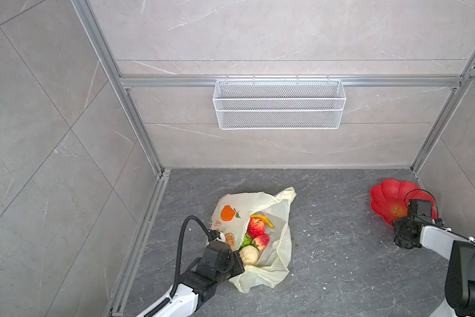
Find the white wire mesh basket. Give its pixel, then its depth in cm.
(238, 106), 90.0 cm
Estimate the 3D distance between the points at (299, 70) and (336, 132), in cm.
31.6
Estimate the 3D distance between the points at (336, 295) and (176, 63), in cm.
93.0
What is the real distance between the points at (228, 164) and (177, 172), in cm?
23.2
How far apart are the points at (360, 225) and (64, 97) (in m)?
1.03
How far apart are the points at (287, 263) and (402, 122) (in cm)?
72.5
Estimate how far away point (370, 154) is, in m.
1.21
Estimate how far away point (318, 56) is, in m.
0.88
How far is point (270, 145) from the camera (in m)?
1.17
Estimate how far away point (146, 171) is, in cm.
118.1
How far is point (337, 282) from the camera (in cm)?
90.1
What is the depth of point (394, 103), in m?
1.02
